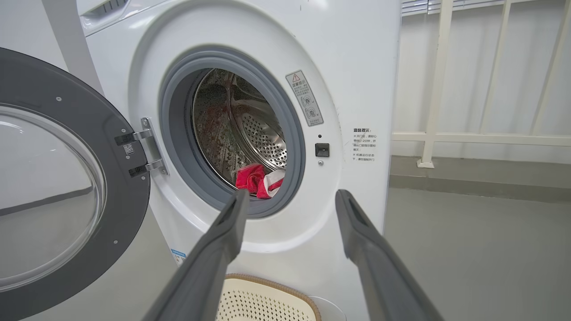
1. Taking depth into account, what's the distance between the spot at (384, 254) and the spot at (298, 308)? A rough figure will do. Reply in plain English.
My estimate is 0.51m.
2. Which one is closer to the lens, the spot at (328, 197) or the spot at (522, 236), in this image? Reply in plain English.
The nearer one is the spot at (328, 197).
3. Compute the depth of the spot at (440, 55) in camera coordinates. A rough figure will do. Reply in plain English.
Depth: 0.92m.
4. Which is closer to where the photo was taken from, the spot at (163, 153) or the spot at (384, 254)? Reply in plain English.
I'd say the spot at (384, 254).
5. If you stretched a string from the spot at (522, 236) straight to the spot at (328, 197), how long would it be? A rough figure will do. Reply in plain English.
It's about 0.86m.
